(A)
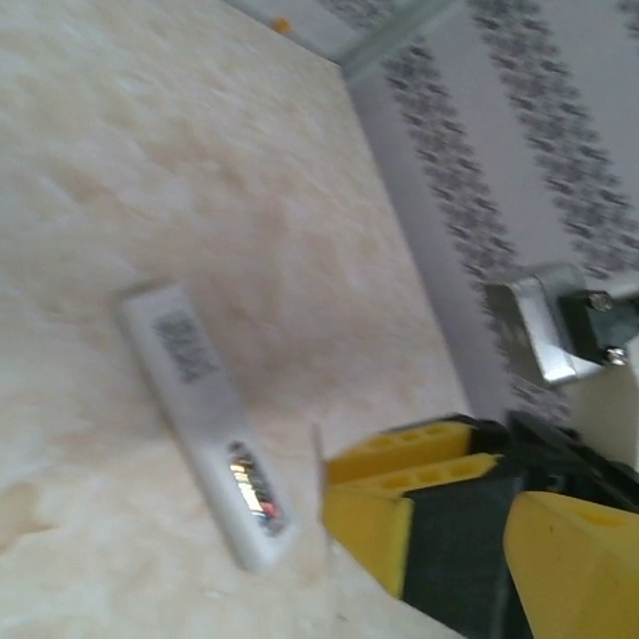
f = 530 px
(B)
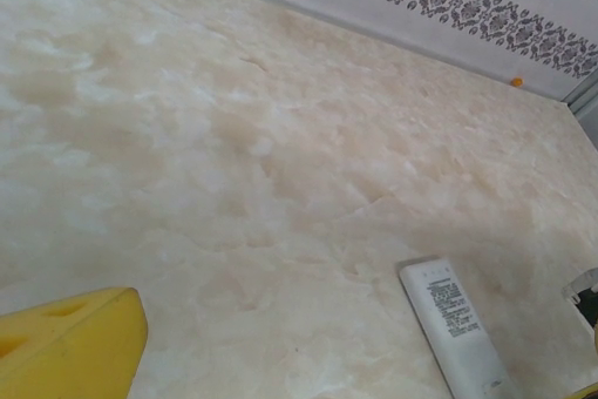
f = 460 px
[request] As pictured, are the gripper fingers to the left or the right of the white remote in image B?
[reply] left
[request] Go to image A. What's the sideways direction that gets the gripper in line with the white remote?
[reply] left
